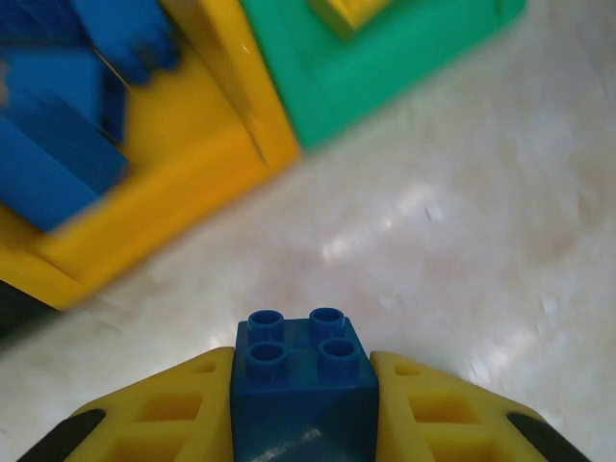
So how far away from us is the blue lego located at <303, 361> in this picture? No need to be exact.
3in.
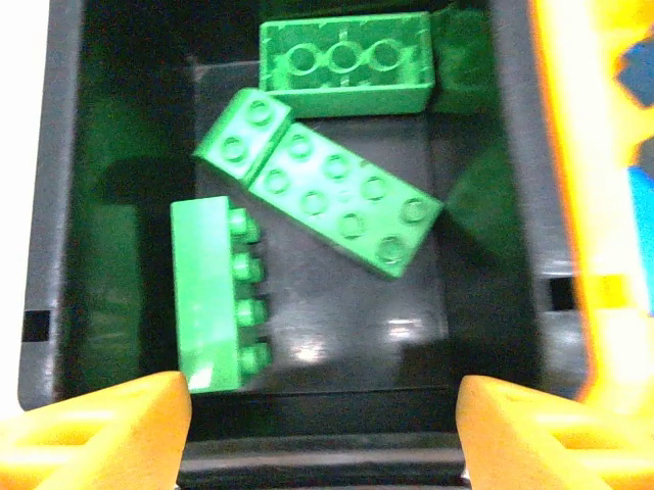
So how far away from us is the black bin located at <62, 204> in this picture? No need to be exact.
4in.
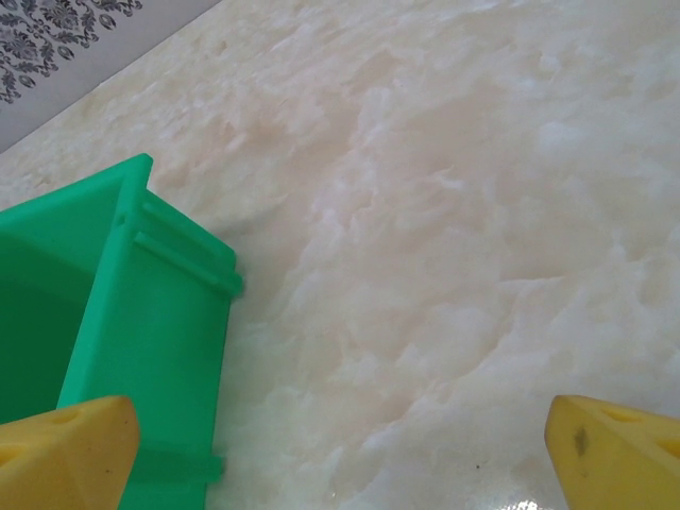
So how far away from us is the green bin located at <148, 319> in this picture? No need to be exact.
7in.
